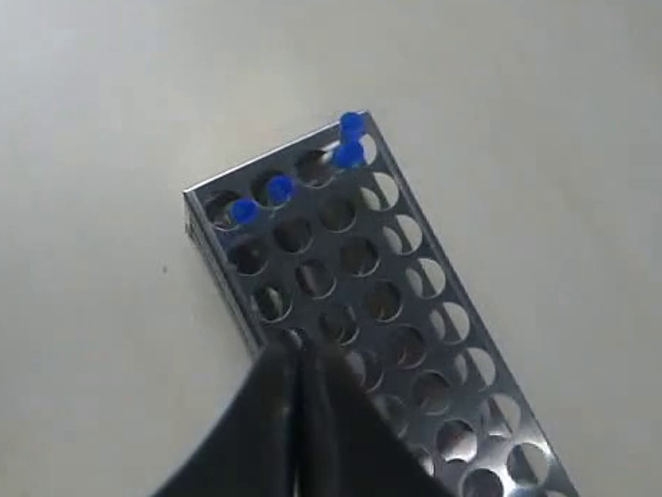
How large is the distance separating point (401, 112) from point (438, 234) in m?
0.087

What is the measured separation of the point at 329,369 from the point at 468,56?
430 millimetres

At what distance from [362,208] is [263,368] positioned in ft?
0.887

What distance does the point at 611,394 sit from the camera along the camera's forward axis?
0.473 metres

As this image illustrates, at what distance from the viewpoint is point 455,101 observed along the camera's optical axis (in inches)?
19.20

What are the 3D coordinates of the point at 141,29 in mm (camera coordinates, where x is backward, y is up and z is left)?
(-455, 144, 125)

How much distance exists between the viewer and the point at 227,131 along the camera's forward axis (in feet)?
1.488

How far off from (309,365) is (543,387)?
1.280 feet

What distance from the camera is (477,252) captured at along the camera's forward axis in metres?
0.472

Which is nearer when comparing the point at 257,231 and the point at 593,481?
the point at 257,231

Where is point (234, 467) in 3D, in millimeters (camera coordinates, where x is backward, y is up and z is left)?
(-80, -24, 11)

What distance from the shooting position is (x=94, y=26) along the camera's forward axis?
17.70 inches

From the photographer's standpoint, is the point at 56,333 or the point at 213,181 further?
the point at 56,333

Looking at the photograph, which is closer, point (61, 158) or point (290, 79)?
point (61, 158)

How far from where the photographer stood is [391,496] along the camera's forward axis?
76 mm

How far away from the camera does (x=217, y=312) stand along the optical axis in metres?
0.433

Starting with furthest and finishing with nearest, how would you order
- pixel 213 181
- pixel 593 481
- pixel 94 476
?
1. pixel 593 481
2. pixel 94 476
3. pixel 213 181

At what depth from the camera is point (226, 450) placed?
8.4 cm

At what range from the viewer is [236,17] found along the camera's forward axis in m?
0.469

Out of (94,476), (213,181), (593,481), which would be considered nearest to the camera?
(213,181)

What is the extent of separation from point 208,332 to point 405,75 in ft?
0.715

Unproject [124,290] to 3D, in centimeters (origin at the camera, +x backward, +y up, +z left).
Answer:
(-42.4, -2.5, 12.4)

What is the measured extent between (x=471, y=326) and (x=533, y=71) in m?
0.222
